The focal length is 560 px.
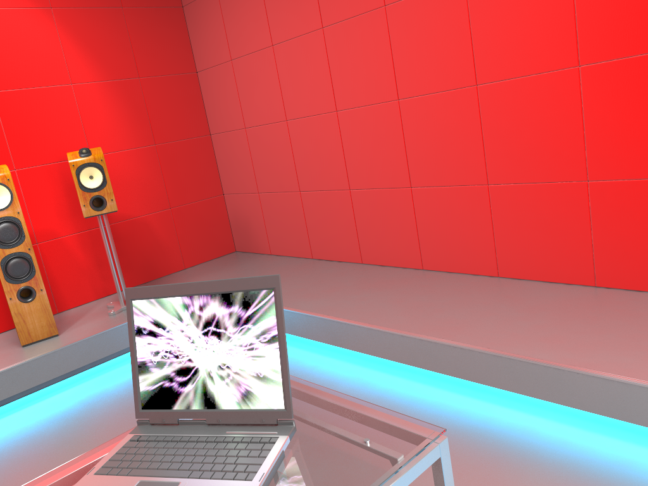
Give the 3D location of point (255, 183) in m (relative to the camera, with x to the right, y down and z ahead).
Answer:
(-0.53, -0.46, 4.34)

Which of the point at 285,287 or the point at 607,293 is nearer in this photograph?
the point at 607,293

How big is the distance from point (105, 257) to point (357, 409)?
11.3 feet

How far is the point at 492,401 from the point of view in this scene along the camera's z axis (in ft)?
7.50

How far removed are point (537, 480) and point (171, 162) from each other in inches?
137

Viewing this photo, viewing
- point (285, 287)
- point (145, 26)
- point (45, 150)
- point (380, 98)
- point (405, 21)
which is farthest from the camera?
point (145, 26)

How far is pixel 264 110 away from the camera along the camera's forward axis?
158 inches

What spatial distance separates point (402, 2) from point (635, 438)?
7.49 ft

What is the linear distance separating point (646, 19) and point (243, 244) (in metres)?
3.30

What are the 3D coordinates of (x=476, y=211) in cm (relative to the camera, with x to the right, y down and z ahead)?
(81, -17, 297)

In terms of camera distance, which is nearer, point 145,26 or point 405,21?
point 405,21

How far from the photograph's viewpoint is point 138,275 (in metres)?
4.24

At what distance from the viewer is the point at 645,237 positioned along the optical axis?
240 cm

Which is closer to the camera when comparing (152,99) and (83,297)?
(83,297)

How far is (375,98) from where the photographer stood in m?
3.25

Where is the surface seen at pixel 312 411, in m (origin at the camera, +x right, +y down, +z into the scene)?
(-0.02, 0.33, 1.09)

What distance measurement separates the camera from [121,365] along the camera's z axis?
3.40 m

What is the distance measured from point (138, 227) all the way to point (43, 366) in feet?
4.61

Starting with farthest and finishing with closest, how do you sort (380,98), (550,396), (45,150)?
(45,150) > (380,98) > (550,396)

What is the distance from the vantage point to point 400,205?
11.0 ft

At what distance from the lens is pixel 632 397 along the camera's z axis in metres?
1.80

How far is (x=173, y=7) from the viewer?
14.2 feet

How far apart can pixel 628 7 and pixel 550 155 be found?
670 millimetres
